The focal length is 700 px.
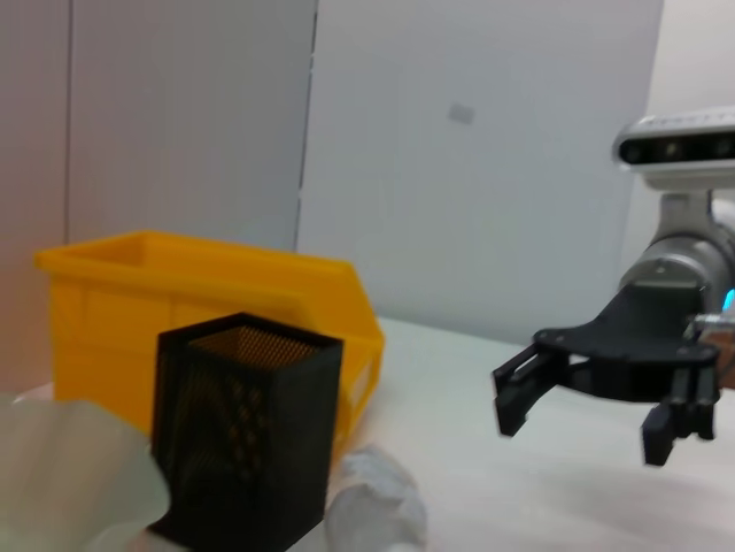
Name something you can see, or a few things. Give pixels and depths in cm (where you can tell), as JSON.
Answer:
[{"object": "pale-green fruit plate", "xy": [70, 473], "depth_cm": 36.2}, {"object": "yellow trash can", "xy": [196, 300], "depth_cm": 44.3}, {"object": "paper ball", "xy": [373, 506], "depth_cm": 34.0}, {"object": "black mesh pen holder", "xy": [247, 427]}]

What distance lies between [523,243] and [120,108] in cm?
48.3

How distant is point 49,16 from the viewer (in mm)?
497

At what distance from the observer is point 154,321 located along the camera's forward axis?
0.454 meters

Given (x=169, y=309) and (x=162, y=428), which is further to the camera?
(x=169, y=309)

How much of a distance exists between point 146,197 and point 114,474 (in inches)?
13.53

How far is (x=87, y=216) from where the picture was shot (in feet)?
1.857

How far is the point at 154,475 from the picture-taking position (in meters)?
0.319

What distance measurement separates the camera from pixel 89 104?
54.6 centimetres

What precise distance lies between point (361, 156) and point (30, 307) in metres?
0.469

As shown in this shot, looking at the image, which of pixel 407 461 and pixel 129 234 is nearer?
pixel 407 461

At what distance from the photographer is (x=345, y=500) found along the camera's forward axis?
1.163 feet

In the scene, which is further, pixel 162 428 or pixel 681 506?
pixel 681 506

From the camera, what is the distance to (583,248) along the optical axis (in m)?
0.824

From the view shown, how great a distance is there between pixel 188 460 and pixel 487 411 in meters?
0.325

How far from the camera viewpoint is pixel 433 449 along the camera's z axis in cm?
51.6

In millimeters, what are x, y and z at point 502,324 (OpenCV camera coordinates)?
(177, 57, 867)

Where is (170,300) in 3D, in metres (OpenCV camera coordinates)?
(-0.121, 0.014, 0.448)
